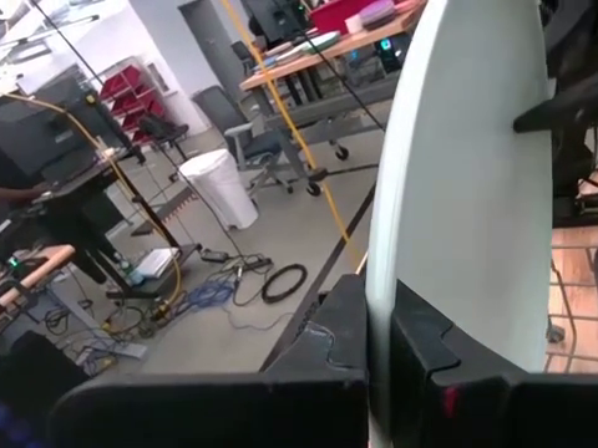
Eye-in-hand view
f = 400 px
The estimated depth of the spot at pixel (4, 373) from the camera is 6.5 feet.
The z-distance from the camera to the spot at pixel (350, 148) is 12.4 feet.
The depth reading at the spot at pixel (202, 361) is 7.4 feet.
